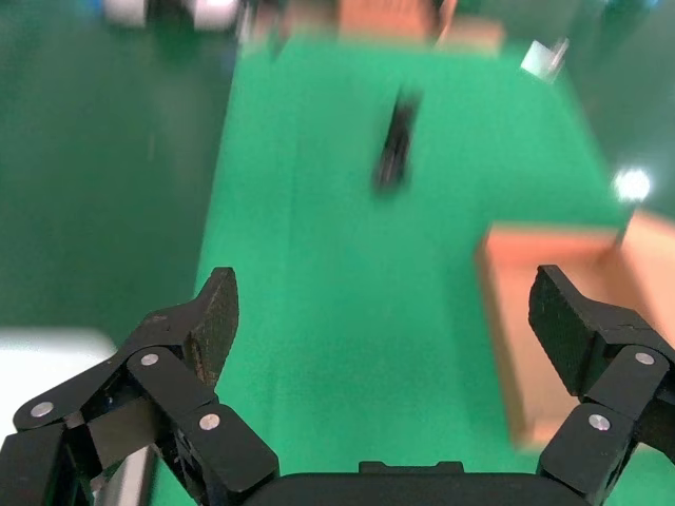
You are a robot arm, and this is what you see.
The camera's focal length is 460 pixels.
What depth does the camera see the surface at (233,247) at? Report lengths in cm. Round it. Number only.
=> 58
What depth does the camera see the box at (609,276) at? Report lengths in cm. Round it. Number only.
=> 58
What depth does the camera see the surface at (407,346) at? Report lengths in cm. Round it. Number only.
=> 52
